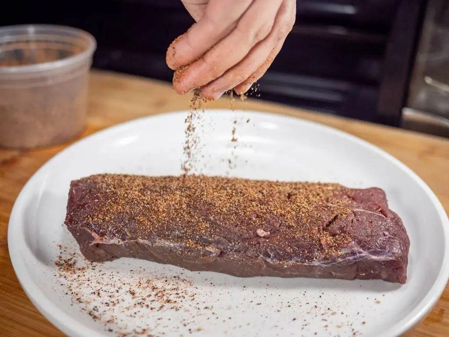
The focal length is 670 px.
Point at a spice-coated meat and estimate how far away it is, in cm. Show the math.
Pixel: (240, 225)
Edges: (68, 212), (407, 239)
Size in pixels = √((407 - 68)² + (239 - 212)²) = 340 px
True size ≈ 24.5 cm
Depth = focal length × true size / size in pixels = 670 × 24.5 / 340 = 48.3 cm
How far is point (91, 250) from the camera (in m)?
0.484
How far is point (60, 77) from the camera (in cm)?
61.8
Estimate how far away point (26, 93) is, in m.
0.605
